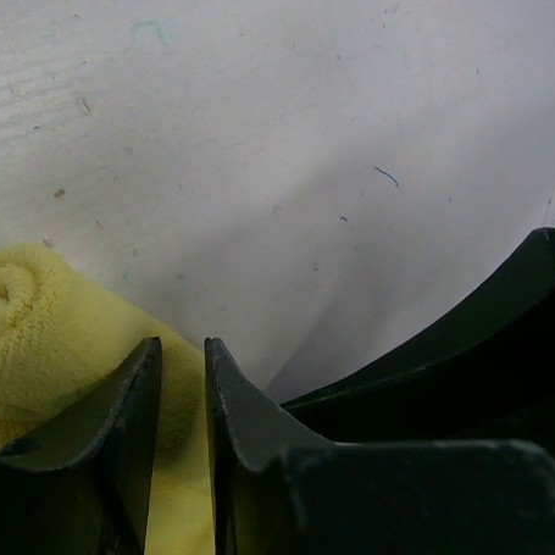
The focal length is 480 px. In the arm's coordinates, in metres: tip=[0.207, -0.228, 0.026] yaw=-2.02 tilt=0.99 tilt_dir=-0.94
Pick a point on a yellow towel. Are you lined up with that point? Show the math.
Yellow towel: at (28, 334)
Where the gripper would land if lowered straight down: (177, 343)
Offset right in the picture ≈ -0.050 m
Offset up in the picture ≈ 0.008 m
Picture right, in the arm's axes = (cos(yaw), sin(yaw)) = (cos(-2.02), sin(-2.02)) = (-0.434, -0.901)
Picture up, in the arm's axes = (-sin(yaw), cos(yaw)) = (0.901, -0.434)
Move = offset right · picture right + offset up · picture up = -0.050 · (-0.434, -0.901) + 0.008 · (0.901, -0.434) = (0.029, 0.042) m
Goal = tip + move = (0.207, -0.228) + (0.029, 0.042) = (0.236, -0.186) m
Length of the move = √(0.029² + 0.042²) = 0.051 m
Lined up (within 0.02 m)? 0.051 ≥ 0.02, so no
